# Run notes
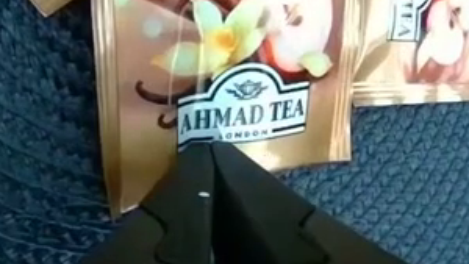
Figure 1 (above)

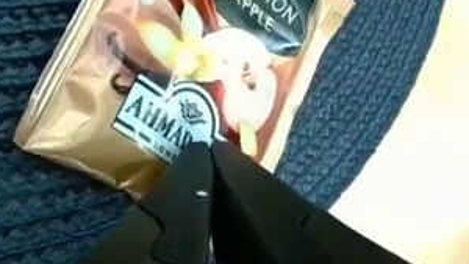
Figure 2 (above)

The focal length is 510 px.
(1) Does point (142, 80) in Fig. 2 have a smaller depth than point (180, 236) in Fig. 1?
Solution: no
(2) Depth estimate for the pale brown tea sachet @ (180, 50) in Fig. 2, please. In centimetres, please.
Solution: 9.5
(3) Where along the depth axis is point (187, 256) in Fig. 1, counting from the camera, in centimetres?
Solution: 6.2
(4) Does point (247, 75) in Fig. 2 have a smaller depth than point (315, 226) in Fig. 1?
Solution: no
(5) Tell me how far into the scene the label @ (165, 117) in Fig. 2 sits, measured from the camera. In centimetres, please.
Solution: 9.4
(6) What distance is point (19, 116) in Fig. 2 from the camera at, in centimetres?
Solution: 8.1
